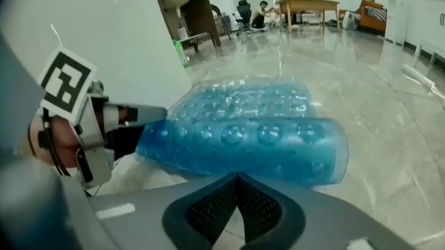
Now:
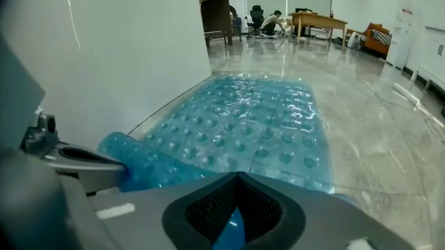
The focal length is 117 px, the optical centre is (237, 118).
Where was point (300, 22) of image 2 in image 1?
[289, 10]
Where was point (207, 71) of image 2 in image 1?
[185, 85]
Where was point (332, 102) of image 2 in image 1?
[340, 108]
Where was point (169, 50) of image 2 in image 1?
[131, 74]
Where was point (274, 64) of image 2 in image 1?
[267, 60]
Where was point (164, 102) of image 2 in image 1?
hidden
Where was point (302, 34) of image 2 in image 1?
[294, 22]
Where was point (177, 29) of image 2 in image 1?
[137, 48]
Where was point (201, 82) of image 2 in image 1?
[180, 100]
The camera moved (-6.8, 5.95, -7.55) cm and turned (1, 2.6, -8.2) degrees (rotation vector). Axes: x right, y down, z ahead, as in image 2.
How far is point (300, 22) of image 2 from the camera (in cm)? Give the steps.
Same point in image 1: (289, 10)
Lens distortion: too large to triangulate
Depth ≈ 123.0 cm
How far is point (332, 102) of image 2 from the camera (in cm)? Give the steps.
Same point in image 1: (340, 108)
Lens distortion: too large to triangulate
Depth ≈ 28.6 cm
